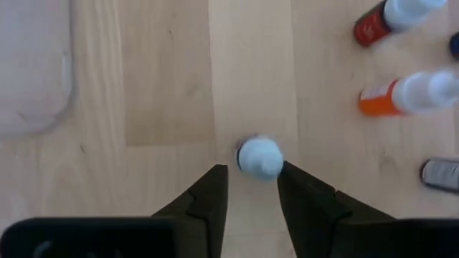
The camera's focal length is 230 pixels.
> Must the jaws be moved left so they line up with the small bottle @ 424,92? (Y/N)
N
